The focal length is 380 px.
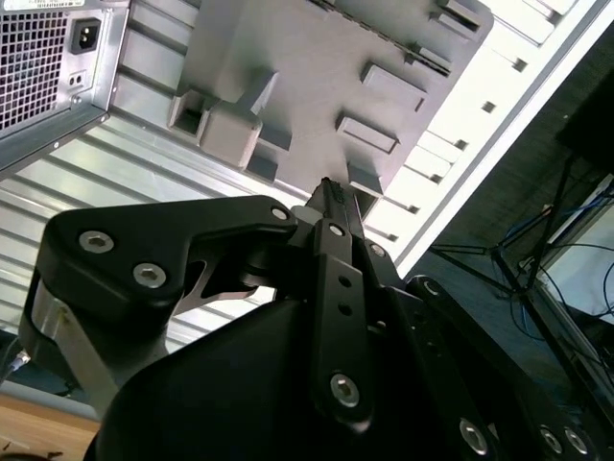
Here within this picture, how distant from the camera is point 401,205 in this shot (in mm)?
398

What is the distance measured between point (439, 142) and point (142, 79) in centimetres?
28.0

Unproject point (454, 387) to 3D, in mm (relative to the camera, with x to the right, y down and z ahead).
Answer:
(30, 33, 77)

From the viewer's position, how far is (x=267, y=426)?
6.1cm

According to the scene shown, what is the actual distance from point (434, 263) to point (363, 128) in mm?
1206

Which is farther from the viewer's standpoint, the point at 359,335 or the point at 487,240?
the point at 487,240

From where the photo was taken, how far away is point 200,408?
0.059 metres

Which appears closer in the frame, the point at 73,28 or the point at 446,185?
the point at 73,28

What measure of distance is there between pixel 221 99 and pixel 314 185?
119 millimetres

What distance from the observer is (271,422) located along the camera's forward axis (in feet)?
0.203

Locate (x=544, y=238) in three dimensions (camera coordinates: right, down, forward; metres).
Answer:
(0.709, 0.033, 1.120)

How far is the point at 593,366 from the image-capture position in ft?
3.387

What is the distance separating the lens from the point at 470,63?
0.322 m

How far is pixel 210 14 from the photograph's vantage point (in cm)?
30.5

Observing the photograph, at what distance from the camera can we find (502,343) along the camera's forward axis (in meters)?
1.650

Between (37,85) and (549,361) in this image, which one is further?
(549,361)

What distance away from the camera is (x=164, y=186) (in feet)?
1.295

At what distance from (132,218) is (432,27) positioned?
301mm

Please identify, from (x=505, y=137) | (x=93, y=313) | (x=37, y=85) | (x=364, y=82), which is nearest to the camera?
(x=93, y=313)

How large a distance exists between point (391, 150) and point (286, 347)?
296 millimetres

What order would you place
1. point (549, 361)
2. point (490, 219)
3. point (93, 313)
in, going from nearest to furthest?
1. point (93, 313)
2. point (490, 219)
3. point (549, 361)

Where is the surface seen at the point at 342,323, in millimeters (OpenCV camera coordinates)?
(8, 21, 83)

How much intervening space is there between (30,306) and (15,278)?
48.0 cm
